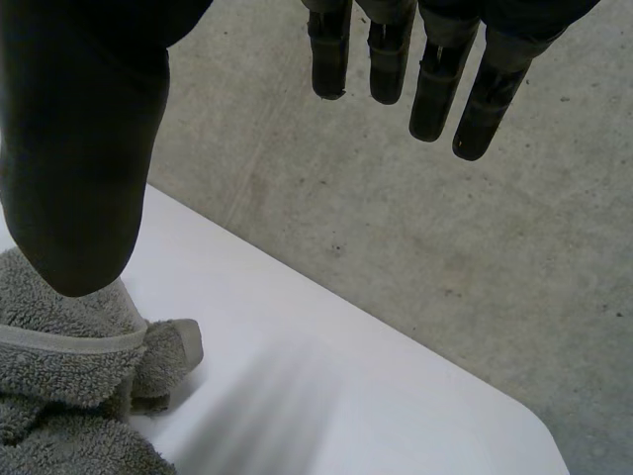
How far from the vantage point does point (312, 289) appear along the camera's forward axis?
2.256 ft

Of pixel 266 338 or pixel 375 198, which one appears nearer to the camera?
pixel 266 338

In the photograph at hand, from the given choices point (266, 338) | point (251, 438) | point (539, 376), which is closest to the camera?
point (251, 438)

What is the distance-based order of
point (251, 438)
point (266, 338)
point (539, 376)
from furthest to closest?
point (539, 376) > point (266, 338) > point (251, 438)

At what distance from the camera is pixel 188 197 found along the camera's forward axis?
0.76m

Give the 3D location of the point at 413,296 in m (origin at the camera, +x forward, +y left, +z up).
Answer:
(0.676, -0.175, -0.108)

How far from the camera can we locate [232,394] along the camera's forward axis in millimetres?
405

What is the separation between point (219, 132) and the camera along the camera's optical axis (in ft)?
2.34

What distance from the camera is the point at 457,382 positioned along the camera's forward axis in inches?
24.25

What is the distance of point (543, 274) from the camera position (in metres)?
0.61

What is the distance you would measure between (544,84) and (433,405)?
0.48 m

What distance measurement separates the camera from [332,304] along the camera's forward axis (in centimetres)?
67.3

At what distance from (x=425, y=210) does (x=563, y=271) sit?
0.23 metres

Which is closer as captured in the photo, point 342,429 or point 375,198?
point 342,429

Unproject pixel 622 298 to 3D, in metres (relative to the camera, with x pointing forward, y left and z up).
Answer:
(0.589, -0.473, -0.098)

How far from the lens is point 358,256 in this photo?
0.69 m

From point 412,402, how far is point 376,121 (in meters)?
0.42

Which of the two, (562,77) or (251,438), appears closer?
(251,438)

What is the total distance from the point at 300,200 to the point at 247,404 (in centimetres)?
38.3

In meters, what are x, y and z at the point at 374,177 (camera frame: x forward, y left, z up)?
(0.655, -0.103, 0.095)

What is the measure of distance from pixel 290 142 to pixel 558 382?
1.980 ft

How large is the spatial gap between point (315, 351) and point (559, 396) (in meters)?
0.44

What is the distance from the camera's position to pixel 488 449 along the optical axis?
0.49 meters
